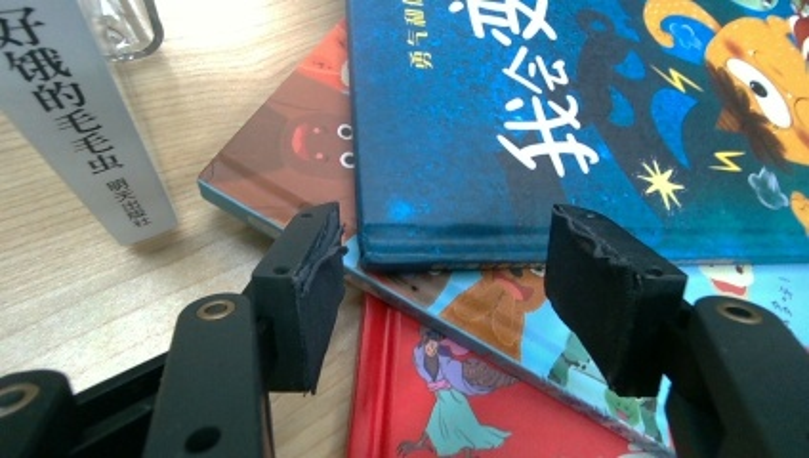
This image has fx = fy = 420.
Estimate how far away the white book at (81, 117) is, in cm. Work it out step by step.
Actual size ≈ 1.6 cm
Edges: (31, 140), (122, 99)
Apparent size = √((122 − 31)² + (140 − 99)²) = 100 px
Depth = focal length × actual size / apparent size = 420 × 1.6 / 100 = 6.7 cm
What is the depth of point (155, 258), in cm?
11.9
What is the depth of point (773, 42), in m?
0.187
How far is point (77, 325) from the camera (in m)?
0.108
